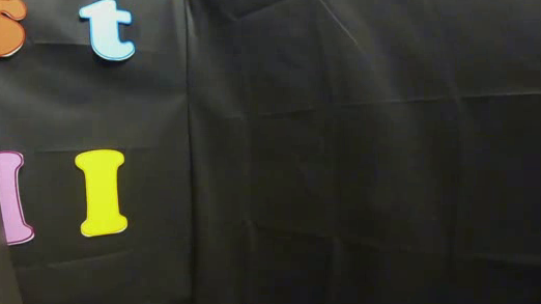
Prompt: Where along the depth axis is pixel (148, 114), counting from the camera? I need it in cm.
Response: About 120.0 centimetres

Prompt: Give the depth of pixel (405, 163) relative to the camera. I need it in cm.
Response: About 75.7 centimetres

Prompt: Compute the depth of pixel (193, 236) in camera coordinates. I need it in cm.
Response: About 128.8 centimetres

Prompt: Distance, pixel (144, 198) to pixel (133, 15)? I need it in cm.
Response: About 86.4 centimetres

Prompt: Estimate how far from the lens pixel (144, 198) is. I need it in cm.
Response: About 115.9 centimetres

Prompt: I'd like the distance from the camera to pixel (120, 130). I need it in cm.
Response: About 111.6 centimetres

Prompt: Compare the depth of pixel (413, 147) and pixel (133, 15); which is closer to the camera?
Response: Pixel (413, 147)

